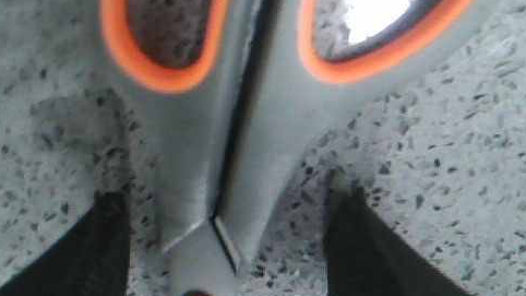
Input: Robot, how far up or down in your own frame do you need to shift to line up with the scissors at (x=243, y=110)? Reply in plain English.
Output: 2.5 cm up relative to the gripper axis.
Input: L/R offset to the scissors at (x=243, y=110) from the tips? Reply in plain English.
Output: That's 0.3 cm right.
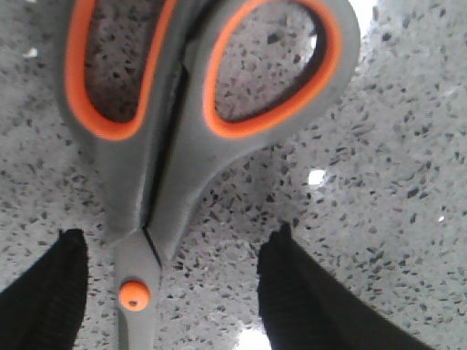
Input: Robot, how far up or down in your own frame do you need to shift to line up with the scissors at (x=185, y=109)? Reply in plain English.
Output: 3.4 cm up relative to the gripper axis.
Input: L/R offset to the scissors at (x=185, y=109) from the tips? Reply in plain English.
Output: That's 0.3 cm right.
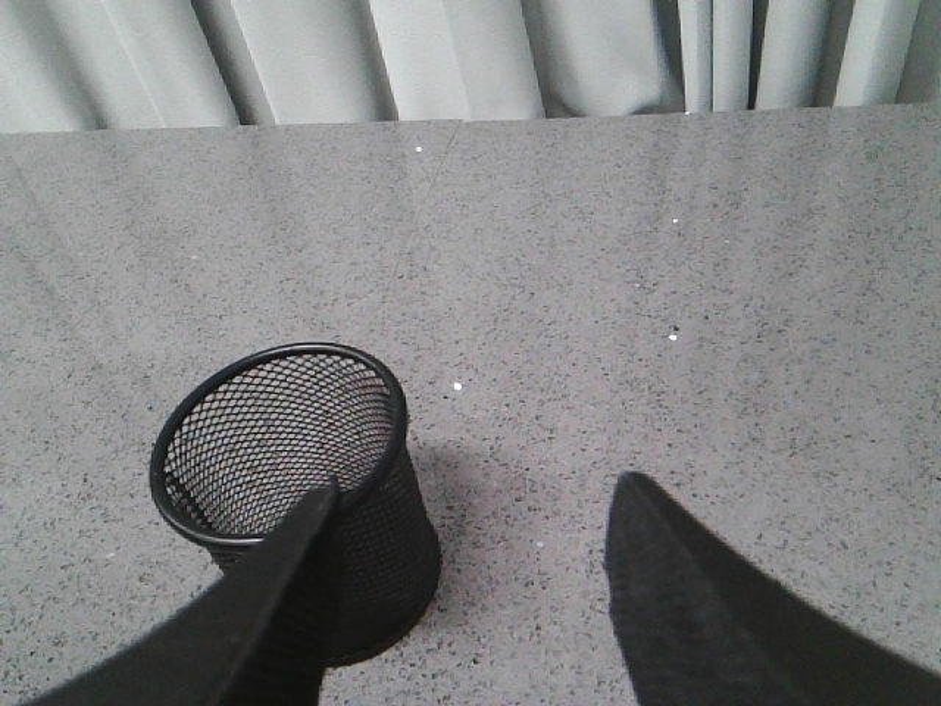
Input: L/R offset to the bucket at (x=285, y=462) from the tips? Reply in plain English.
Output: That's 8.1 cm left.
